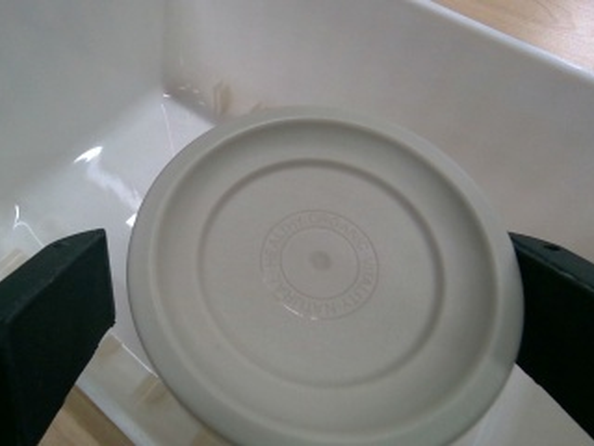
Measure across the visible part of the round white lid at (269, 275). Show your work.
True size ~ 7.3 cm
Edge pixels: (129, 275), (516, 275)
Size in pixels = 516 - 129 = 387 px
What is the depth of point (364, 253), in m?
0.090
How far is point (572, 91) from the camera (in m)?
0.115
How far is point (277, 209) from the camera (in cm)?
9.5
